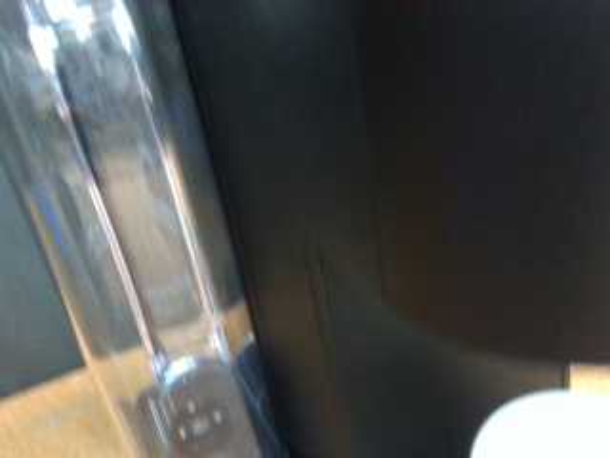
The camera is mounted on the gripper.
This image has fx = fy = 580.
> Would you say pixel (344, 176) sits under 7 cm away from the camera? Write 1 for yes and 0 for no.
0
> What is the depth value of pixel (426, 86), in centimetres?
10.6 cm
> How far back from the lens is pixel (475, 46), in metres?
0.096 m
